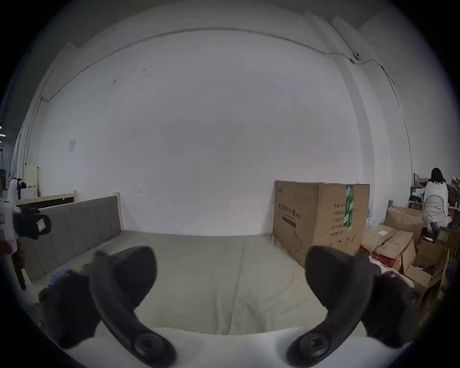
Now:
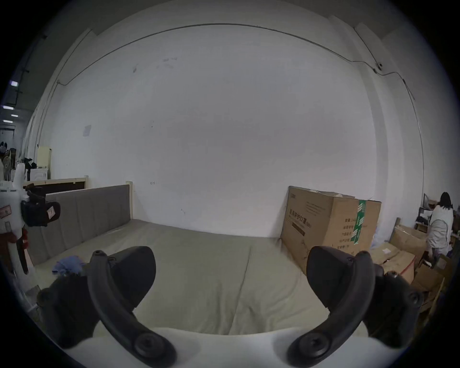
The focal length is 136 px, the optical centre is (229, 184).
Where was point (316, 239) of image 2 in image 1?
[307, 229]
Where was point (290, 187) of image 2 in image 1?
[275, 182]
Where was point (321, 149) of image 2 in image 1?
[303, 141]
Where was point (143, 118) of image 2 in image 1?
[125, 128]
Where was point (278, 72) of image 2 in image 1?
[255, 71]
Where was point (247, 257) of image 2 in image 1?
[240, 255]
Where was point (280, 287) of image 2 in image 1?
[277, 281]
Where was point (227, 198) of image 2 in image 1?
[214, 199]
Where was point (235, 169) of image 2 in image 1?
[219, 170]
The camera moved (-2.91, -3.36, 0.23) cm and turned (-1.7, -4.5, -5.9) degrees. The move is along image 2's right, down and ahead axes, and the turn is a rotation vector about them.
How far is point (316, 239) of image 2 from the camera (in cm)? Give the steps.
Same point in image 1: (307, 229)
Lens distortion: too large to triangulate
Estimated depth ~ 63.5 cm
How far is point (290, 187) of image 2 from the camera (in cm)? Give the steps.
Same point in image 1: (275, 182)
Lens distortion: small
Corrected for the turn = (275, 182) rotated by (1.7, 4.5, 5.9) degrees = (287, 183)
Parallax in y = 183 - 187 = -4 px, too small to triangulate
Estimated depth ~ 114.2 cm
